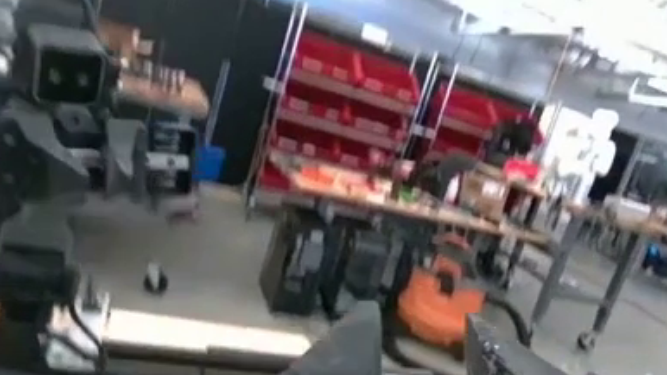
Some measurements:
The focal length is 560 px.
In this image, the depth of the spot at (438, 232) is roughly 325.0 centimeters.
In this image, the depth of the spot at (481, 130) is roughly 459.5 centimeters.
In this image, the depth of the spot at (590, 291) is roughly 372.1 centimeters.
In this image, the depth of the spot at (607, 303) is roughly 359.7 centimeters.
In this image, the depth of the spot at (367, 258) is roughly 308.5 centimeters.
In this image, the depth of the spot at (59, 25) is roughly 41.0 centimeters.
